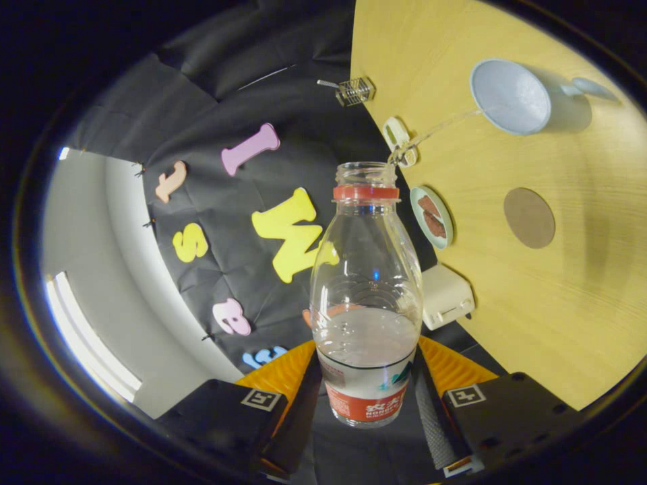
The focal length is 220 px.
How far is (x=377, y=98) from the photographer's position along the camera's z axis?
1.492 ft

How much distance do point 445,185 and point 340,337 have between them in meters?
0.428

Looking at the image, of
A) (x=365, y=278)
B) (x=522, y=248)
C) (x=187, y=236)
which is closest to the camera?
(x=365, y=278)

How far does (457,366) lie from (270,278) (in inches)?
33.56

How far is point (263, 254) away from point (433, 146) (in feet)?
2.442

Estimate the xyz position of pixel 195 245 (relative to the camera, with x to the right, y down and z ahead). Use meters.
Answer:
(-0.624, 0.014, 0.911)

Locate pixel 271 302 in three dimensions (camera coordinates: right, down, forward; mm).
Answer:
(-232, 288, 883)

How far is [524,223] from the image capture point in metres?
0.204

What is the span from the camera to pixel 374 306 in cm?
8.8

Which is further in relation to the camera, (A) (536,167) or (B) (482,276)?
(B) (482,276)

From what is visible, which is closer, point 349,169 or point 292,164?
point 349,169

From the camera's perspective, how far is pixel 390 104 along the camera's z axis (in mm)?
414

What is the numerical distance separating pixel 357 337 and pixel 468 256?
451mm

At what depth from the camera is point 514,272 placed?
0.259 metres

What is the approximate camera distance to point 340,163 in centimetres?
78.2

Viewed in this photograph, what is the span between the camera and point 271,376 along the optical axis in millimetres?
87

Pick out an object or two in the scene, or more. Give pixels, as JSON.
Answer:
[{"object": "uncapped water bottle", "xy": [366, 296]}, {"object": "cup", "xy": [511, 96]}]

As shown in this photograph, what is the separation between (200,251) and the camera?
2.990 feet
